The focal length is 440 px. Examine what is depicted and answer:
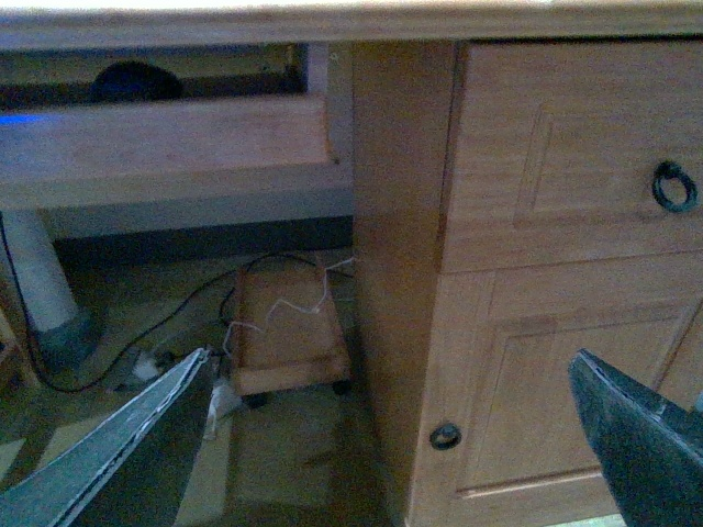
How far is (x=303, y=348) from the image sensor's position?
3.044 feet

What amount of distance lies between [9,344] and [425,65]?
981 mm

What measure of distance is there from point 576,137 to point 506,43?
0.104 meters

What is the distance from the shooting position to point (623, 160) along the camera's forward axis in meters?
0.371

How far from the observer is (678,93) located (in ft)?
1.123

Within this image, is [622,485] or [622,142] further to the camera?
[622,142]

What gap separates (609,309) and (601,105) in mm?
237

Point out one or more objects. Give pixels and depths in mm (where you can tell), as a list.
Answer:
- mouse (138, 78)
- pull-out tray (165, 149)
- wheeled board (289, 335)
- small round knob (444, 437): 560 mm
- wooden cabinet (402, 253)

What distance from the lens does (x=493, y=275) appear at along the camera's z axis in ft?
1.389

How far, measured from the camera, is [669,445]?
2.86 inches

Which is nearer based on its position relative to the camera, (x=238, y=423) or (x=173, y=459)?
(x=173, y=459)

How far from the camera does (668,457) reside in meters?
0.073

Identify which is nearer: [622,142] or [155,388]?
[155,388]

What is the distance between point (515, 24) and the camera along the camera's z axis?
0.283 m

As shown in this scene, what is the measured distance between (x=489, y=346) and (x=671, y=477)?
1.386 ft

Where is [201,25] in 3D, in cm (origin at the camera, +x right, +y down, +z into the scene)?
(-8.4, -13.6, 24.2)

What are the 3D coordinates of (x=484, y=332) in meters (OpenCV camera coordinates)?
(0.143, 0.068, 0.468)

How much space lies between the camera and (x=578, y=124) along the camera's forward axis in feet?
1.132
